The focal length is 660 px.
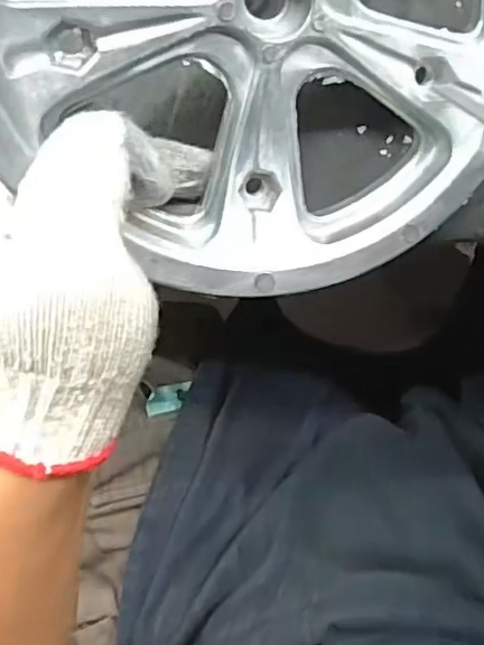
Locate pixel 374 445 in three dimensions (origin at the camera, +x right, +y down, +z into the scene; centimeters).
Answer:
(8.7, 7.6, 42.5)

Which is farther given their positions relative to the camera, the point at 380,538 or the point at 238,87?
the point at 380,538

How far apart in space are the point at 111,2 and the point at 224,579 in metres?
0.316

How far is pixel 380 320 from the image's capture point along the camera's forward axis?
2.668ft

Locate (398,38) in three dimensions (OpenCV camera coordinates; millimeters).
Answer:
(63, -115, 247)

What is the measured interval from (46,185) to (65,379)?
6.3 centimetres

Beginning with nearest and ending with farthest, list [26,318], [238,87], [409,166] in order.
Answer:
[26,318] → [238,87] → [409,166]

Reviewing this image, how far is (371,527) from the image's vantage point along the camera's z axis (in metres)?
0.406

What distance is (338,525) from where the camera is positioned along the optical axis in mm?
408

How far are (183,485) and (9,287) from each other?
0.245 metres

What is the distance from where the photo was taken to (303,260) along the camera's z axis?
10.38 inches

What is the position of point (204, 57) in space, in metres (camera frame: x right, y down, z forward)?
(-0.014, -0.098, 0.237)

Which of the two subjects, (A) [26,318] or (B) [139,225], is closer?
(A) [26,318]

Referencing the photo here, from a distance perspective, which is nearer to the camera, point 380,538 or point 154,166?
point 154,166

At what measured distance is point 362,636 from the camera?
38.5cm

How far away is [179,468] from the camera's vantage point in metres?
0.429

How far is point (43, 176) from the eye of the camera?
0.693 ft

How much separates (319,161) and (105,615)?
1.018ft

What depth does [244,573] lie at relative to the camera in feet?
1.313

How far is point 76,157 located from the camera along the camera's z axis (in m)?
0.213

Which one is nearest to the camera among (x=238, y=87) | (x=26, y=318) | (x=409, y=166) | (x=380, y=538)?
(x=26, y=318)

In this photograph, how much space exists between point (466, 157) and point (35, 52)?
168 millimetres

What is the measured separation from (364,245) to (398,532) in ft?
0.699
